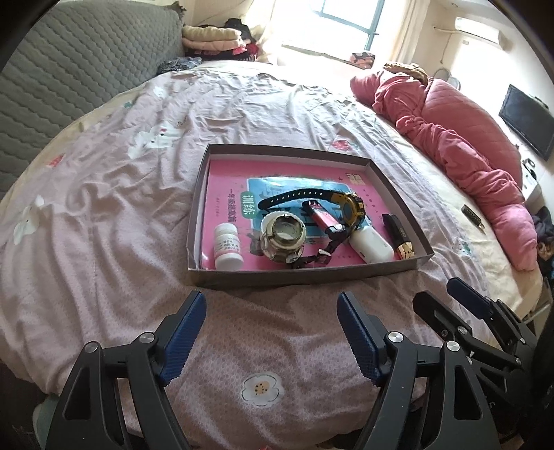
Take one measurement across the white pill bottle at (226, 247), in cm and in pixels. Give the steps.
Actual span ~ 2.6 cm
Edges: (213, 248), (240, 246)
Span in the image = sqrt((240 - 213)**2 + (248 - 246)**2) = 27 px
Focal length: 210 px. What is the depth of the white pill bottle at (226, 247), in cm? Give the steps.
Distance = focal length * actual span / span in the image = 210 * 2.6 / 27 = 20.2 cm
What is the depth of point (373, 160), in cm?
44.8
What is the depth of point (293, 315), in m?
0.193
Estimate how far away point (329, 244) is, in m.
0.226
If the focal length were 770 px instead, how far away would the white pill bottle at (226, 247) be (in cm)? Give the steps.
Distance = focal length * actual span / span in the image = 770 * 2.6 / 27 = 74.1 cm
